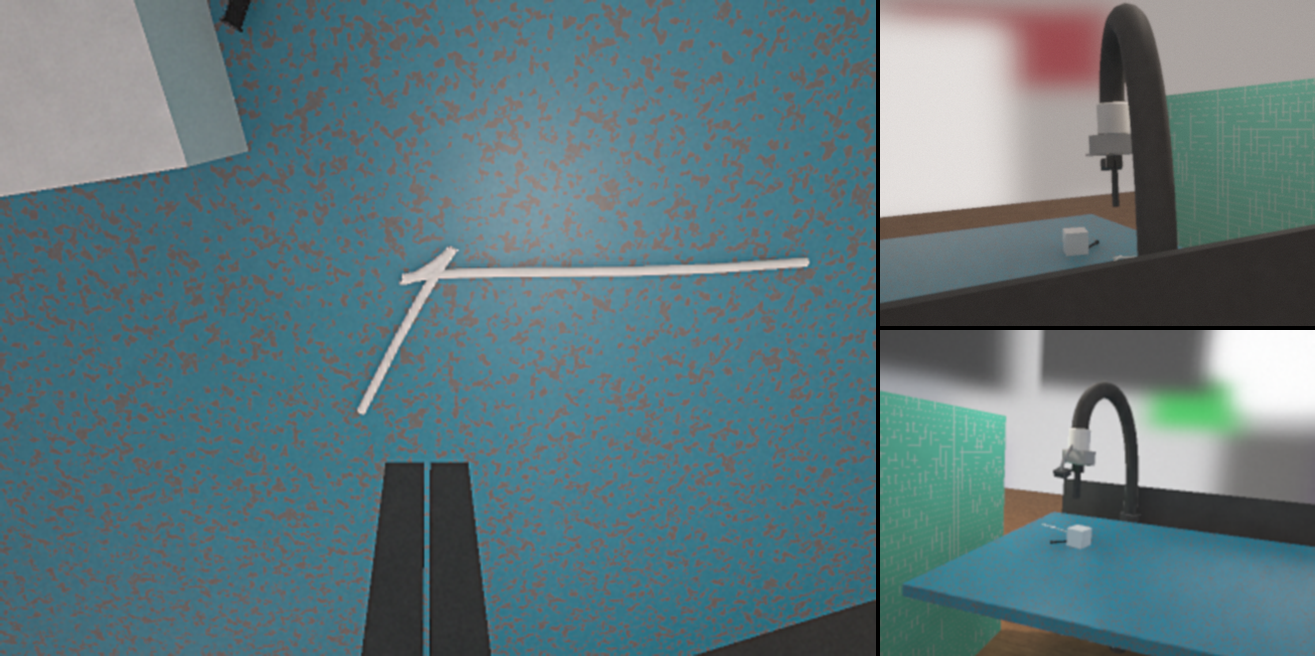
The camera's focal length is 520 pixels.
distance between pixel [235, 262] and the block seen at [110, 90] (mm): 81
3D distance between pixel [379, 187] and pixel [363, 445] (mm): 117
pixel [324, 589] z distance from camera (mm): 277
